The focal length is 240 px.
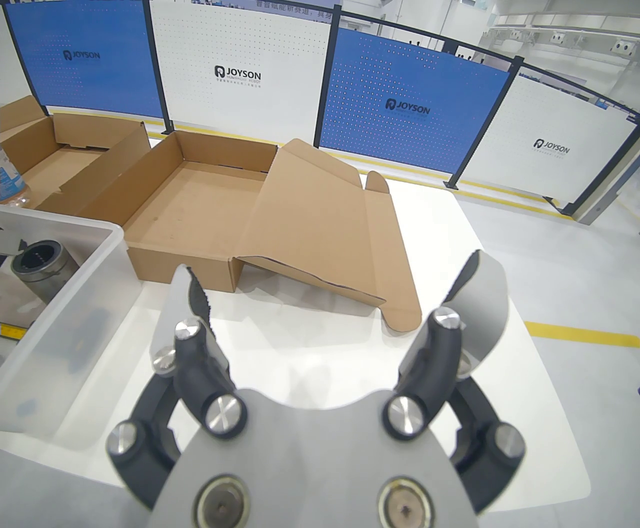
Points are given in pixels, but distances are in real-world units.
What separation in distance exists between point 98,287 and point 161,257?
6.8 cm

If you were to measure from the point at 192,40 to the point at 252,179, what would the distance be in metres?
2.234

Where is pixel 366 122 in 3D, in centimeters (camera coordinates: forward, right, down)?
(215.3, 43.1, -119.3)

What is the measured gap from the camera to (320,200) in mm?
426

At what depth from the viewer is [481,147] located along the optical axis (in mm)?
2161

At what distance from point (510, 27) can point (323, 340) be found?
3504 mm

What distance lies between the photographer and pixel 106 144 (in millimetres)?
478

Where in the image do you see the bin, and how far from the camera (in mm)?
[59, 299], 178 mm

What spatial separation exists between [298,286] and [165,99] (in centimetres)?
276.0

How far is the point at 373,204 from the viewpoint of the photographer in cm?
49.8

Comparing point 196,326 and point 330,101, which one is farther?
point 330,101

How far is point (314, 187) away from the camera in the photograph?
0.442 meters

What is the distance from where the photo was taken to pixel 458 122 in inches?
80.81

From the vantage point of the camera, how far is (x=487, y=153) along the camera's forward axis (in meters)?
2.197

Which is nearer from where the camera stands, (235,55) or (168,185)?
(168,185)

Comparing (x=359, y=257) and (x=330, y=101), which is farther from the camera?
(x=330, y=101)

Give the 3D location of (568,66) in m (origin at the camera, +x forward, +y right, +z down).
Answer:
(1.947, 2.309, -1.732)

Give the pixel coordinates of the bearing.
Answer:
(40,265)

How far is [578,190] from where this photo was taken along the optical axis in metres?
2.300
